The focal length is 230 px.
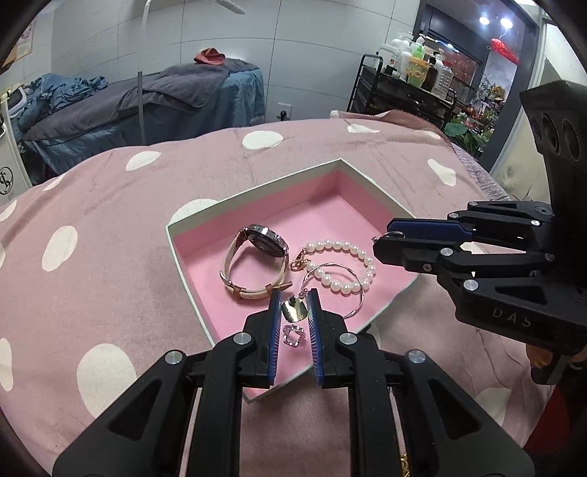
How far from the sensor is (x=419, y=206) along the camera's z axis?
27.0 cm

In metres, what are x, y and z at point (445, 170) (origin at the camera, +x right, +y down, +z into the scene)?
(0.283, -0.122, 0.335)

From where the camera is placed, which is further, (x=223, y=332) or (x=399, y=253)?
(x=223, y=332)

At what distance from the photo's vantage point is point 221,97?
63.7 centimetres

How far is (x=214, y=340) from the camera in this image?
0.121 metres

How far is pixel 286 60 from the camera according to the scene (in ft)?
3.204

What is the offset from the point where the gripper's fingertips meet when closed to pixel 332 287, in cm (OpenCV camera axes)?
(3.4, 1.0, 6.1)

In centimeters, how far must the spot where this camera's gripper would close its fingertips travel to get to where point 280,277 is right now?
4.8

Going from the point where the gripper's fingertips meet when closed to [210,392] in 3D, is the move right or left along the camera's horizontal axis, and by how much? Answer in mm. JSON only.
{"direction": "left", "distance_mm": 24}

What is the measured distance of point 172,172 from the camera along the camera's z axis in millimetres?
271

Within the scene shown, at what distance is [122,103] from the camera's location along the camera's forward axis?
519 mm

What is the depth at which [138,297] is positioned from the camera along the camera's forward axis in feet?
0.526

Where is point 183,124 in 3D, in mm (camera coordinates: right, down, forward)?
(-372, -382, 634)

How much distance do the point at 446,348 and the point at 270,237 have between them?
191 millimetres

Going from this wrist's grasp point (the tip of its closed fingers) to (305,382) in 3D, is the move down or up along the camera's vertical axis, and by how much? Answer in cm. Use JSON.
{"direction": "down", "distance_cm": 7.4}

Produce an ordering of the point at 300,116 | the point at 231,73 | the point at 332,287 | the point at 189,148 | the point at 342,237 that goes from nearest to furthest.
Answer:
1. the point at 332,287
2. the point at 342,237
3. the point at 189,148
4. the point at 231,73
5. the point at 300,116

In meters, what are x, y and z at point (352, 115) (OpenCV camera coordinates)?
(0.142, -0.287, 0.467)

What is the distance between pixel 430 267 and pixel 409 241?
20 mm

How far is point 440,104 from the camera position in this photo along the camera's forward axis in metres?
0.641

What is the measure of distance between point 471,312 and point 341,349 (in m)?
0.058

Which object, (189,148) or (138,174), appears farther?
(189,148)

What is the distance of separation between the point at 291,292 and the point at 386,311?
87mm

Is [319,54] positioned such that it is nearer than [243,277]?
No

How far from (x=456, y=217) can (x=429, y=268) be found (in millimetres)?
48

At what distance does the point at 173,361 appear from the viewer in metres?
0.062

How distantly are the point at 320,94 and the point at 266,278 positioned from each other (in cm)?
127.4

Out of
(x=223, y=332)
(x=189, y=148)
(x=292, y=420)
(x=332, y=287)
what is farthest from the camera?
(x=189, y=148)
